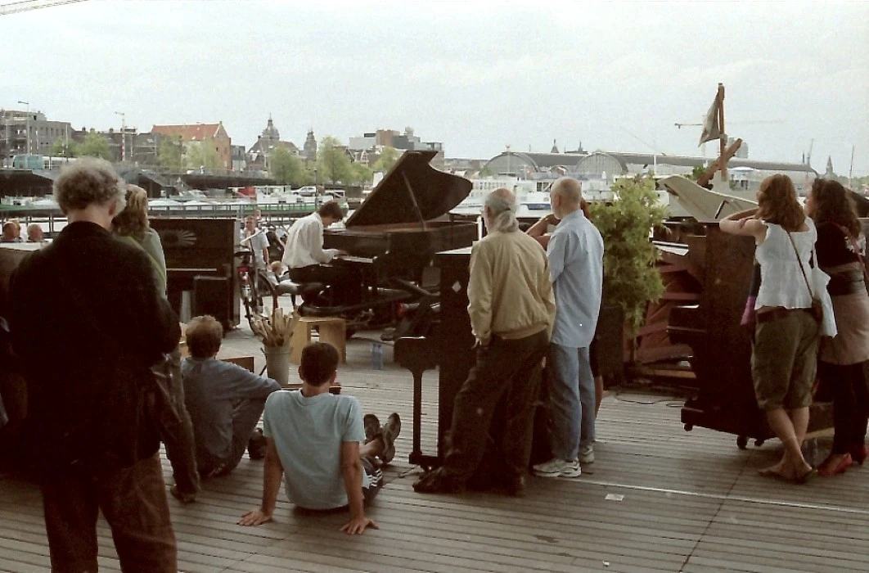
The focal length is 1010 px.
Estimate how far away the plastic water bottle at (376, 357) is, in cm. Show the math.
Opposite edges: (376, 342), (377, 370)
True size ≈ 22.6 cm
Size in pixels = √((377 - 376)² + (370 - 342)²) = 28 px
Depth = focal length × true size / size in pixels = 1010 × 22.6 / 28 = 815.2 cm
